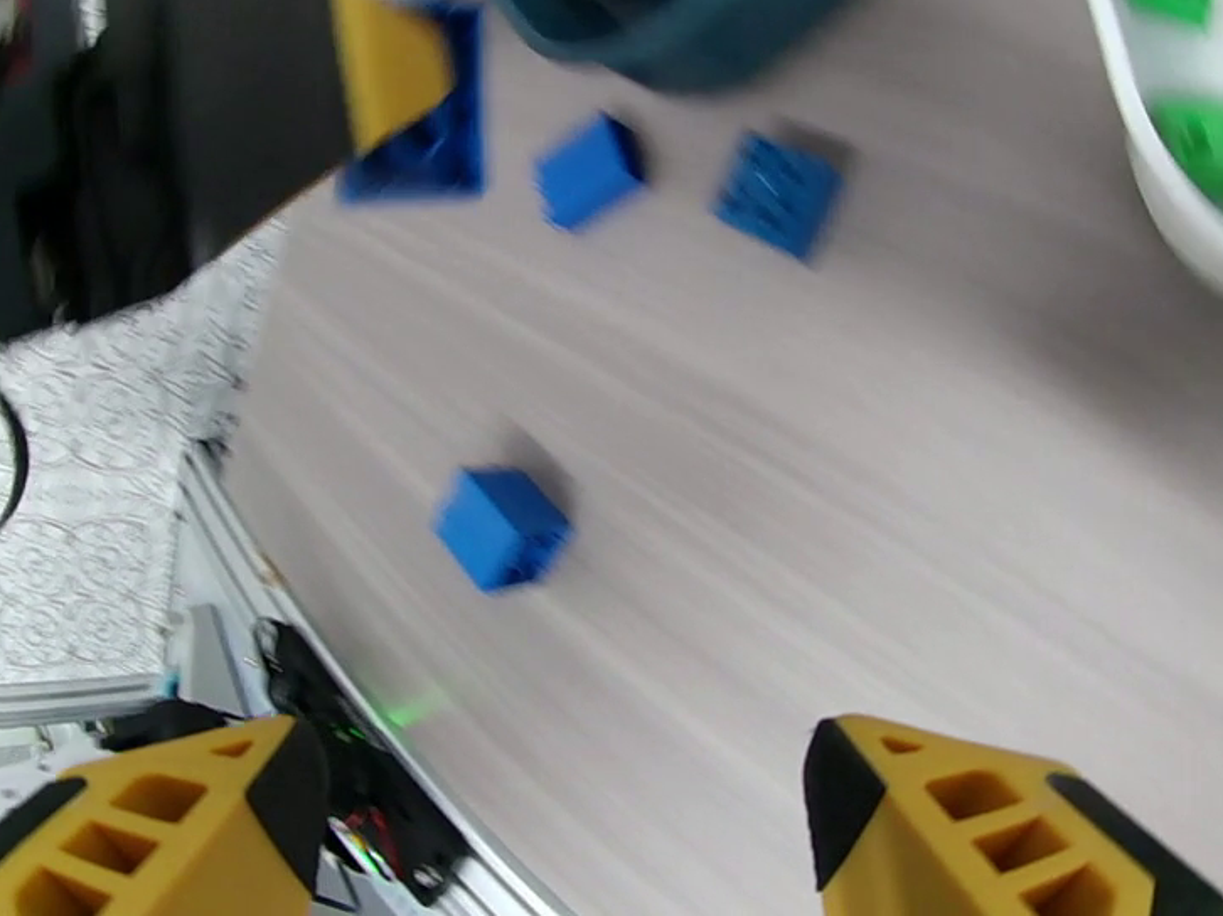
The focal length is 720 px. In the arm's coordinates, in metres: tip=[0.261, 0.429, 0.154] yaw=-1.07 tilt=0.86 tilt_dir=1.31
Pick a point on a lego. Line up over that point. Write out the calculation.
Lego: at (780, 192)
Where the gripper would land: (883, 595)
Error right in the picture ≈ -0.021 m
Error up in the picture ≈ 0.123 m
Picture right, in the arm's axes = (cos(yaw), sin(yaw)) = (cos(-1.07), sin(-1.07)) = (0.480, -0.877)
Picture up, in the arm's axes = (-sin(yaw), cos(yaw)) = (0.877, 0.480)
Move = error right × picture right + error up × picture up = -0.021 × (0.480, -0.877) + 0.123 × (0.877, 0.480) = (0.098, 0.077) m
Target = tip + move = (0.261, 0.429) + (0.098, 0.077) = (0.359, 0.506) m
Length of the move = √(0.098² + 0.077²) = 0.125 m
Already lined up (within 0.02 m)? 0.125 ≥ 0.02, so no
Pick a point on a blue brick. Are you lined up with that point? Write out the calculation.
Blue brick: at (499, 526)
Where the gripper would land: (883, 595)
Error right in the picture ≈ -0.130 m
Error up in the picture ≈ 0.020 m
Picture right, in the arm's axes = (cos(yaw), sin(yaw)) = (cos(-1.07), sin(-1.07)) = (0.480, -0.877)
Picture up, in the arm's axes = (-sin(yaw), cos(yaw)) = (0.877, 0.480)
Move = error right × picture right + error up × picture up = -0.130 × (0.480, -0.877) + 0.020 × (0.877, 0.480) = (-0.045, 0.124) m
Target = tip + move = (0.261, 0.429) + (-0.045, 0.124) = (0.216, 0.553) m
Length of the move = √((-0.045)² + 0.124²) = 0.132 m
Lined up (within 0.02 m)? 0.132 ≥ 0.02, so no
